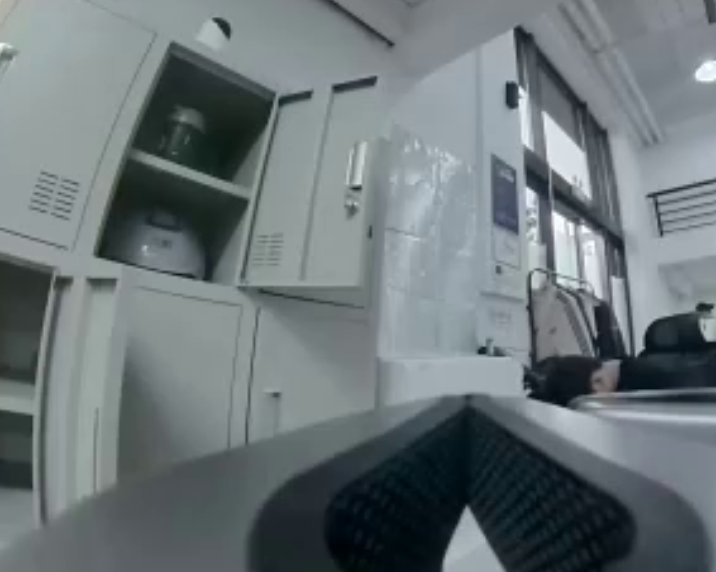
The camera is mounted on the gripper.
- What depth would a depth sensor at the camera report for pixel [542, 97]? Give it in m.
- 3.40 m
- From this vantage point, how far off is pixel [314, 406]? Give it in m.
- 0.79 m
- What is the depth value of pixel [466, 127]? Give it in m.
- 2.00 m
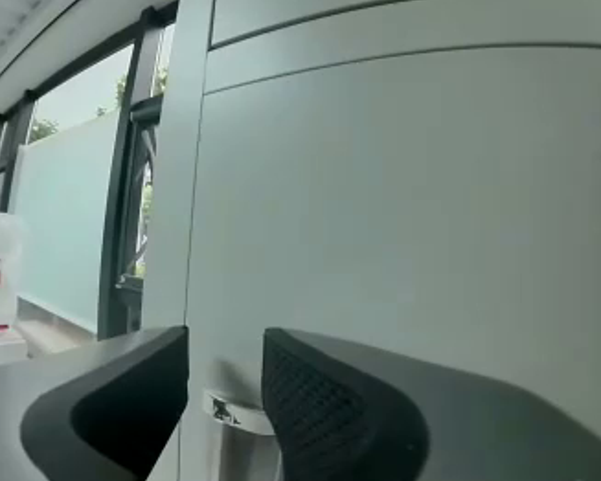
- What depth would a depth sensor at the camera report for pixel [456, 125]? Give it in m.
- 0.10 m
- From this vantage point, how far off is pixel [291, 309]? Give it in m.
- 0.12 m
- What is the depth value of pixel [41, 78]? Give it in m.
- 1.46 m
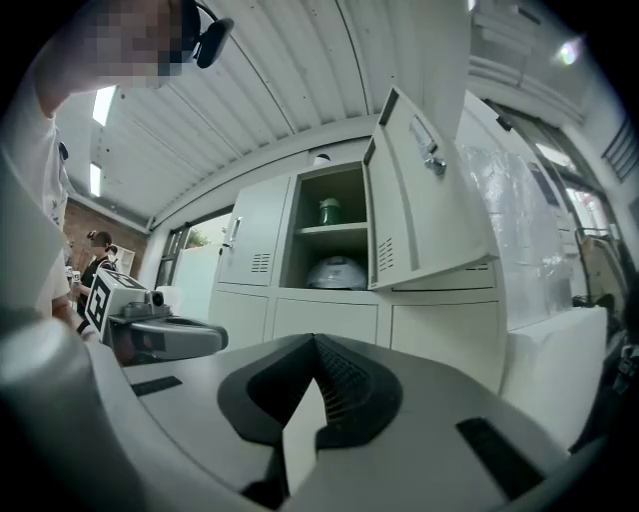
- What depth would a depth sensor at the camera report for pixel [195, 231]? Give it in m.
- 2.42 m
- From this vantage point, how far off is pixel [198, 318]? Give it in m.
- 1.68 m
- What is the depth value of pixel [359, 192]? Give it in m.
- 0.57 m
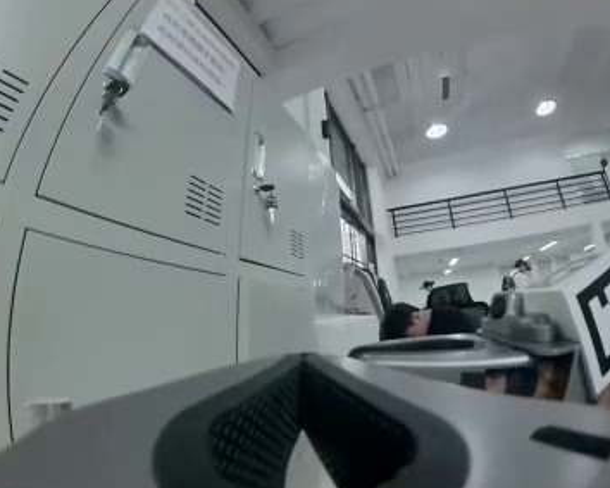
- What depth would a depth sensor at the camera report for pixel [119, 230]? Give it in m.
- 0.24 m
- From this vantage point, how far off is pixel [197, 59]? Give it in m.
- 0.36 m
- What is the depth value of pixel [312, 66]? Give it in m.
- 1.33 m
